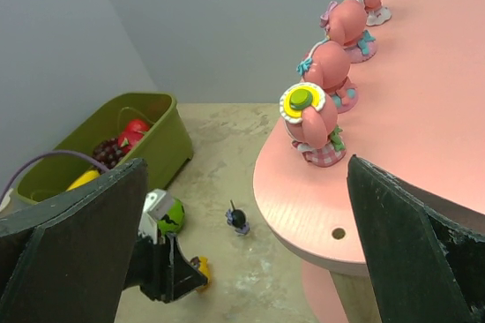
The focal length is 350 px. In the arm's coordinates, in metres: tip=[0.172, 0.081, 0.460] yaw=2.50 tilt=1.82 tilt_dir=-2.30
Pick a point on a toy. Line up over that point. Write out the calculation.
Toy: at (309, 115)
Going straight down, the gripper lands at: (298, 275)
Offset right in the image ≈ 0.030 m
Offset up in the image ≈ 0.077 m
Image right, in the arm's axes = (cos(yaw), sin(yaw)) = (cos(2.50), sin(2.50)) = (-0.801, 0.598)
Image up, in the arm's axes = (-sin(yaw), cos(yaw)) = (-0.598, -0.801)
Move = offset right × image right + offset up × image up = 0.030 × (-0.801, 0.598) + 0.077 × (-0.598, -0.801) = (-0.070, -0.044) m
New position = tip + move = (0.172, 0.081) + (-0.070, -0.044) = (0.102, 0.037) m
Length of the move = √((-0.070)² + (-0.044)²) = 0.083 m
Already lined up (within 0.02 m)? 0.083 ≥ 0.02, so no
